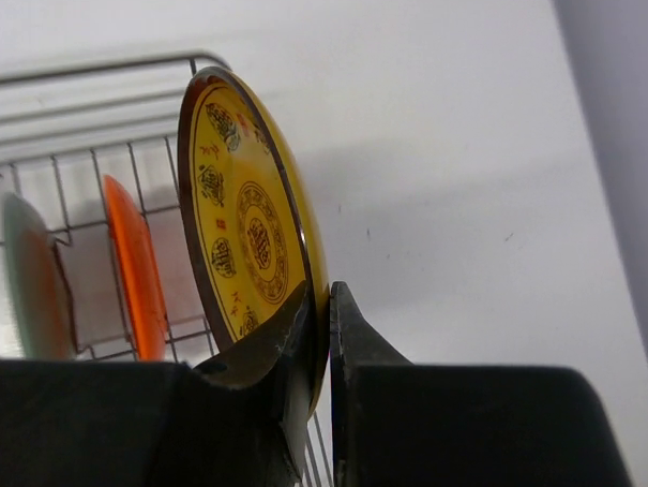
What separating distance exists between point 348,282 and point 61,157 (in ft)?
0.91

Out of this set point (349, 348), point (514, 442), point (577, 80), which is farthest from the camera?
point (577, 80)

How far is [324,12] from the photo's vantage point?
1.352 feet

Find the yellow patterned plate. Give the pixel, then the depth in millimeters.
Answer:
(250,231), 207 millimeters

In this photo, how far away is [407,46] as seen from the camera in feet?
1.39

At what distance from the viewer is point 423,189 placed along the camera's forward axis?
16.35 inches

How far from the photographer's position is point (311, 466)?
0.10 metres

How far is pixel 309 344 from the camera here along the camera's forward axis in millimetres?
110

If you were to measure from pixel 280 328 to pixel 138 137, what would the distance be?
0.34 meters

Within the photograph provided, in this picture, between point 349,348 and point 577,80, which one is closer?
point 349,348

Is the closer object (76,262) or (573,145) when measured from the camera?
(76,262)

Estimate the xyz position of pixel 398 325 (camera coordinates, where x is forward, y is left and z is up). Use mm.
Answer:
(403, -72, -79)

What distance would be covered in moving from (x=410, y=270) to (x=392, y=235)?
3.9 centimetres

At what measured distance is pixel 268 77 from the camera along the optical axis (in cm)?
40.0

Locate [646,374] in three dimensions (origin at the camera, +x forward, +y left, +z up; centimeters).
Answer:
(44.1, -35.0, -14.3)

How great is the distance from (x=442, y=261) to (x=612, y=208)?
21.3 cm

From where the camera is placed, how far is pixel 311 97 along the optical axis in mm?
405

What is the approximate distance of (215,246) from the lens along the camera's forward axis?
23.3 cm
